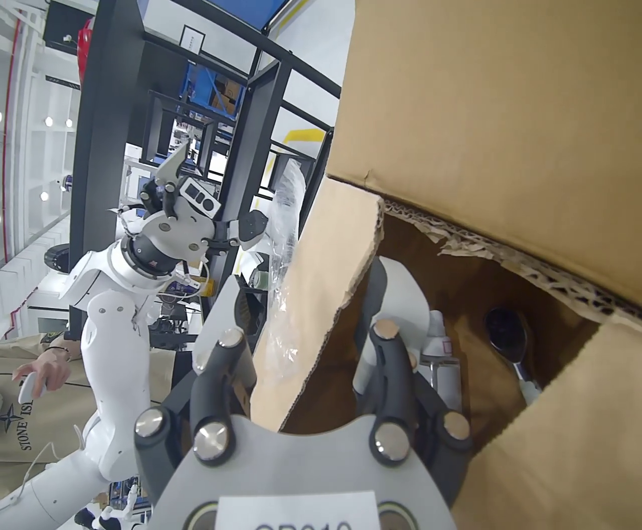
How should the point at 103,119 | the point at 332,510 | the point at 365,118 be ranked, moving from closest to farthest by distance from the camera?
the point at 332,510 < the point at 365,118 < the point at 103,119

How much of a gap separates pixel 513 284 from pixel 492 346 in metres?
0.06

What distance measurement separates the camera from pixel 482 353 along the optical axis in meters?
0.21

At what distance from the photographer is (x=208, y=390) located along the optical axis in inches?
2.61

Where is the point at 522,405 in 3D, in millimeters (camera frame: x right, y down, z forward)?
(168, 111, 180)

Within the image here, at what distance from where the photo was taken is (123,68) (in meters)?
0.51

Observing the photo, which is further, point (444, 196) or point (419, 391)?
point (444, 196)

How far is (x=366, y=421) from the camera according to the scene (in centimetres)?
6.2

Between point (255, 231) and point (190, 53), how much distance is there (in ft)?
2.32

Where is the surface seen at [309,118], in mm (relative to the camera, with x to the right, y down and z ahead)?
(-8, -516, 834)

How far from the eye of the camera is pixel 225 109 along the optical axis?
2.76m

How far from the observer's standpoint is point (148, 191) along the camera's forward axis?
24.8 centimetres

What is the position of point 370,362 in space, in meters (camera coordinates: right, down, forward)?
(0.019, 0.032, 0.079)

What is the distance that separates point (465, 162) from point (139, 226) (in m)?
0.31

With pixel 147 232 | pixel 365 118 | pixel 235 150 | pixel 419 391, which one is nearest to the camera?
pixel 419 391

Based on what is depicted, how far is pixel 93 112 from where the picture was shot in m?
0.42

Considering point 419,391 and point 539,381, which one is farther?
point 539,381

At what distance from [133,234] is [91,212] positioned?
15.00 inches

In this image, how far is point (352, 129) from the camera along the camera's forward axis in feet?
0.43

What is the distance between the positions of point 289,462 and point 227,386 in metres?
0.03

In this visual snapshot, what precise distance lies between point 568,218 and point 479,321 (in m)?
0.18

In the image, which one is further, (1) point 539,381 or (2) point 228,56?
(2) point 228,56

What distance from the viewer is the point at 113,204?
68.9cm
